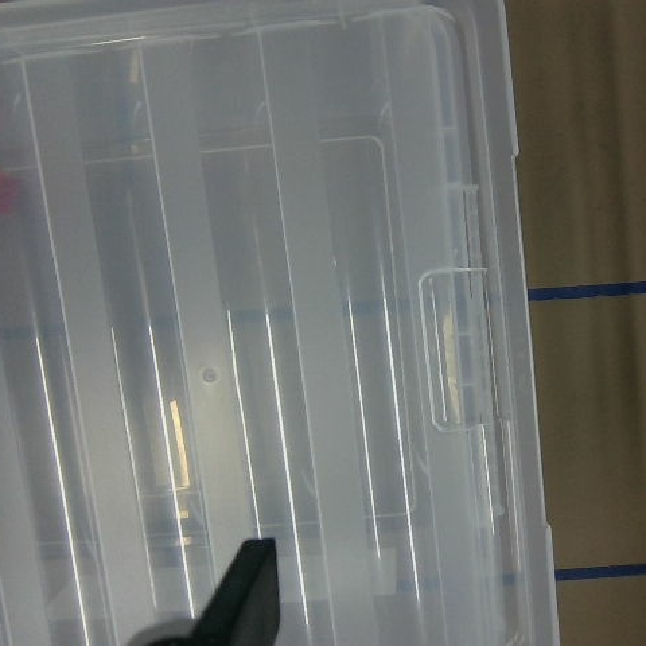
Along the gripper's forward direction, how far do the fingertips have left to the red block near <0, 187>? Around 29.0 centimeters.
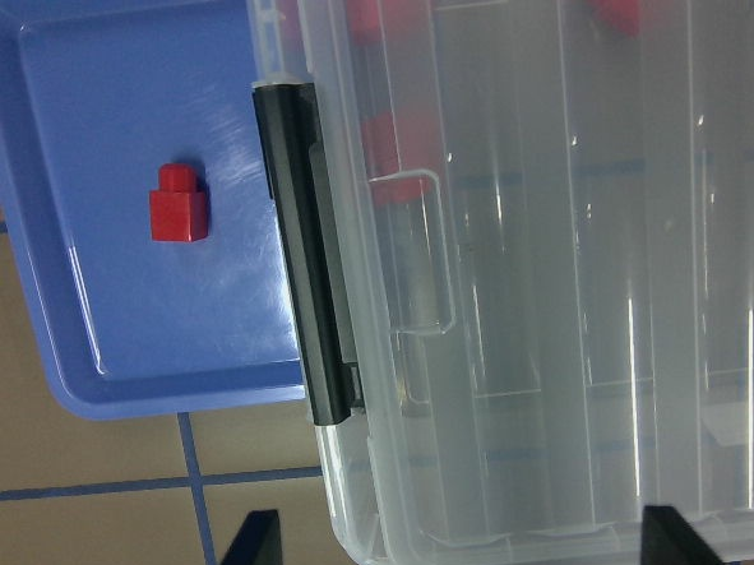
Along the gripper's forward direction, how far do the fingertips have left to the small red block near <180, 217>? Around 29.5 centimeters.
